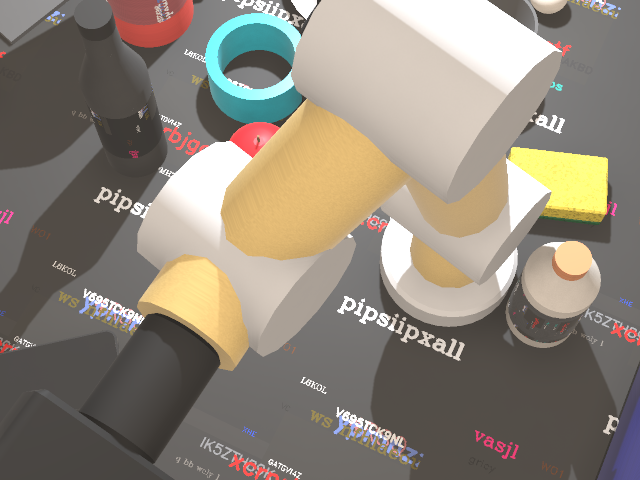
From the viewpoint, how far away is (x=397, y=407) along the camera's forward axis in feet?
3.169

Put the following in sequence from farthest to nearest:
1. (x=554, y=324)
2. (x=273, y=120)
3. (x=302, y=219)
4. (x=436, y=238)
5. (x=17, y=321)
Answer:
1. (x=273, y=120)
2. (x=17, y=321)
3. (x=554, y=324)
4. (x=436, y=238)
5. (x=302, y=219)

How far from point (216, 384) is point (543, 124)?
0.414 metres

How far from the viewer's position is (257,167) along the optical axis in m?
0.625

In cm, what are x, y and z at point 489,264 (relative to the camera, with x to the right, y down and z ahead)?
(13.3, 1.9, 84.8)

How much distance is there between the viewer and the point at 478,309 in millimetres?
968

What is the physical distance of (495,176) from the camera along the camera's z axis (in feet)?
2.342

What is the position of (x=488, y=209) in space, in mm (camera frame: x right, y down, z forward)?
(122, -22, 781)

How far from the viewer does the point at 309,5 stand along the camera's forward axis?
1115 millimetres

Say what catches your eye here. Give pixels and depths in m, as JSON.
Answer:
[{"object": "bottle", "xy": [553, 293], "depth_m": 0.892}]

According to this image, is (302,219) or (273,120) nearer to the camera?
(302,219)

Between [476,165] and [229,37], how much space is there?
22.38 inches

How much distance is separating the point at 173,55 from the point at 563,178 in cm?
41.1

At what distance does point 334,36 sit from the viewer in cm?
53.2

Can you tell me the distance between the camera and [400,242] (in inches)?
39.00

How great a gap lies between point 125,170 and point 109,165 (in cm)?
2.6

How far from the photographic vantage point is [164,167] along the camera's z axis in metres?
1.059

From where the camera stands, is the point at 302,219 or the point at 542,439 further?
the point at 542,439
